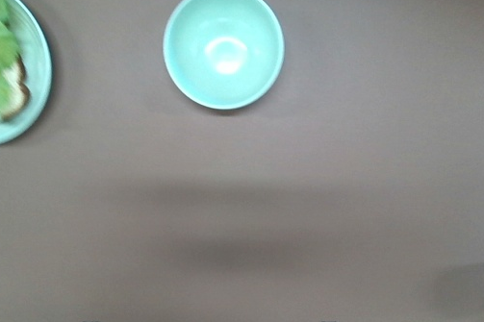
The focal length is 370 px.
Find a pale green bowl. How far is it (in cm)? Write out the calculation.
Pixel: (224, 46)
Opposite edges: (164, 47), (283, 47)
Size in pixels = 283 - 164 = 119 px
Real size ~ 13.5 cm
Depth = focal length * real size / size in pixels = 370 * 13.5 / 119 = 42.0 cm
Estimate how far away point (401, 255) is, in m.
0.521
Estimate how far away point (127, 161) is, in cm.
49.7
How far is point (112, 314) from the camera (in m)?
0.533
